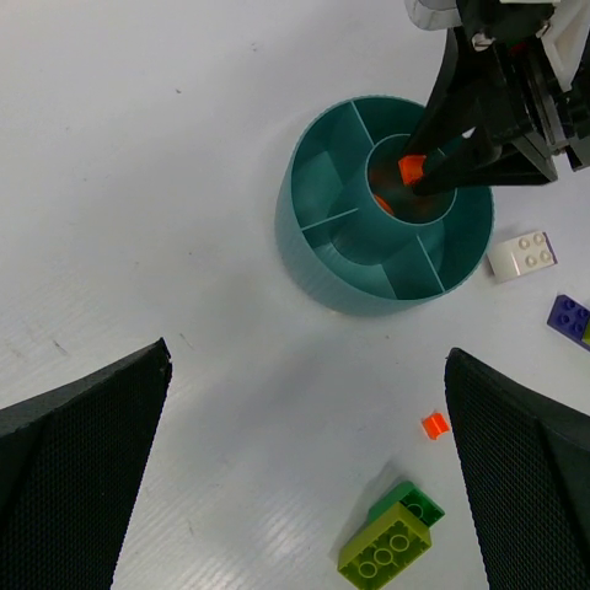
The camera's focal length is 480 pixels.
Straight-line range from the fingertips to the lime-green lego at (382, 551): 0.253 metres.
The along-axis distance from the fingertips to the dark green lego at (419, 499) works out to 0.028 metres.
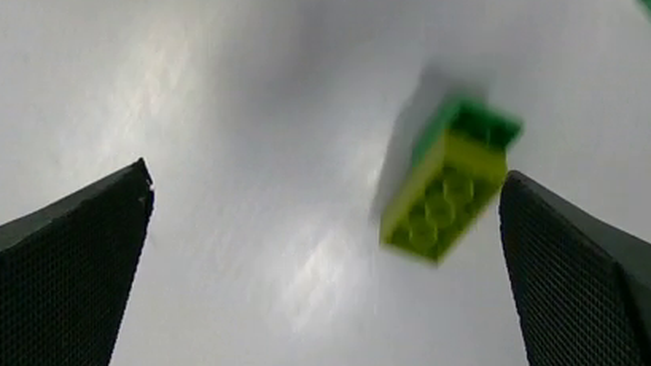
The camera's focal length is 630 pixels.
Straight-line range from the fingertips to the lime brick at (452, 183): 0.135 metres.
